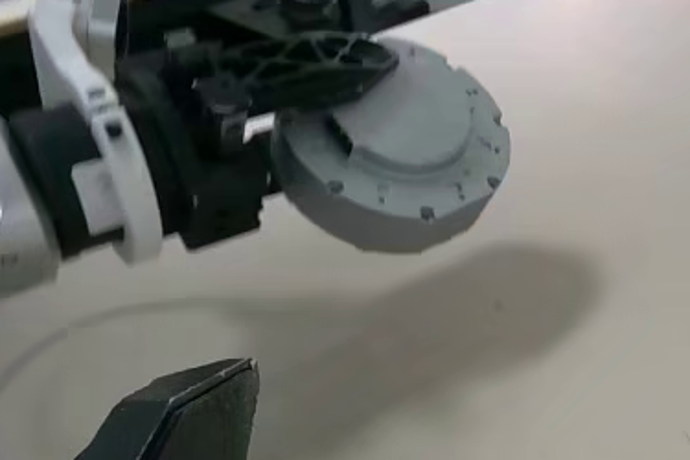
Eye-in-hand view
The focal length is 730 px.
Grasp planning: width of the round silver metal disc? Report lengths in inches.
2.4 inches.
